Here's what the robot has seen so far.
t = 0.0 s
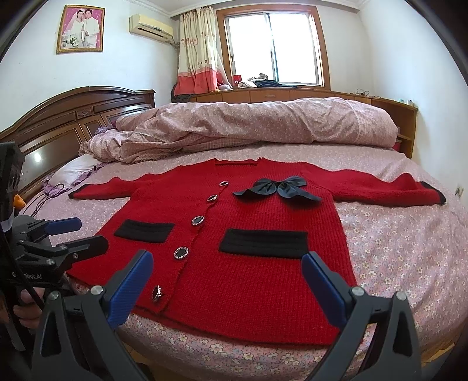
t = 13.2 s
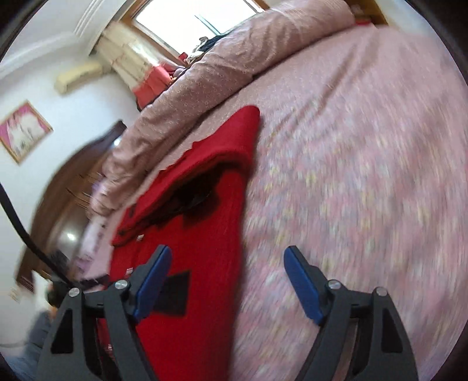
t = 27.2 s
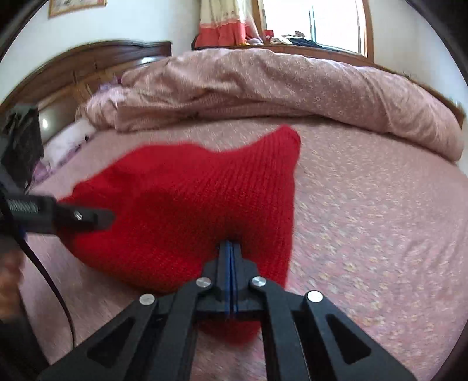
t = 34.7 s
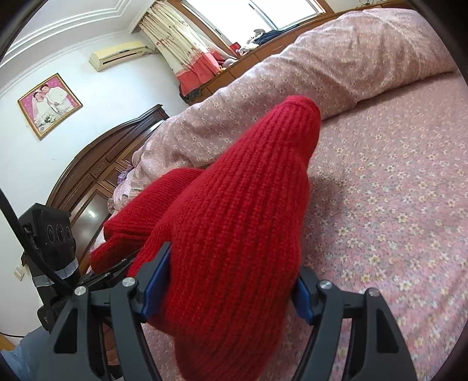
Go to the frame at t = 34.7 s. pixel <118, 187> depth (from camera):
42.0 in
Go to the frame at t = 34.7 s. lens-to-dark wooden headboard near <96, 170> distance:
48.5 in
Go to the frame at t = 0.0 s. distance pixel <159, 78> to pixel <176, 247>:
102.7 in
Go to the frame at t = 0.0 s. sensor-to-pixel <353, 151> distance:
20.3 in
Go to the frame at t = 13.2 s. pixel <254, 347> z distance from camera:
3.3 in
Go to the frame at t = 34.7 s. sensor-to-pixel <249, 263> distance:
3.2 in
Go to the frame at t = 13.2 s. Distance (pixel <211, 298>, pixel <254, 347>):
1.8 in
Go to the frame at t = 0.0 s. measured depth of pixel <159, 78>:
76.9 in
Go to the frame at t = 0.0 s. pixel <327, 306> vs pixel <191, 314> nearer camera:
Pixel <327, 306>
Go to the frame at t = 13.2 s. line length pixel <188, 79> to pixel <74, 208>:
55.4 in
